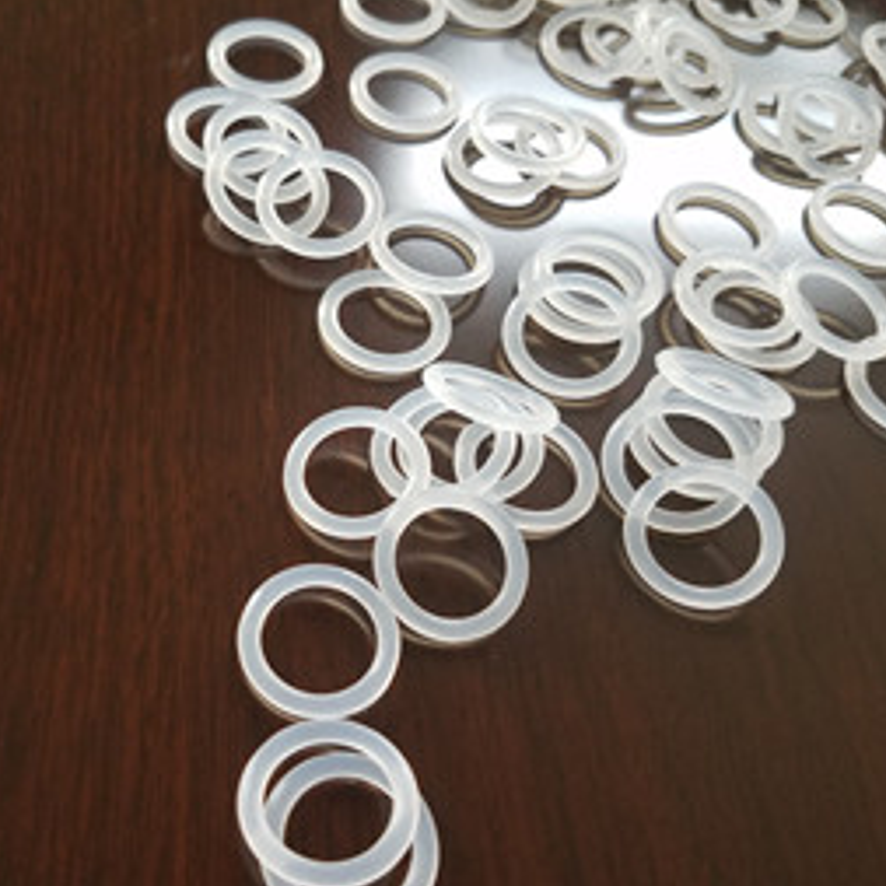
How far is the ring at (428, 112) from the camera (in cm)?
23.0
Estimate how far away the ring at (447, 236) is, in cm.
24.0
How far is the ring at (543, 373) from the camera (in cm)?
22.8
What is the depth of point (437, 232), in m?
0.24
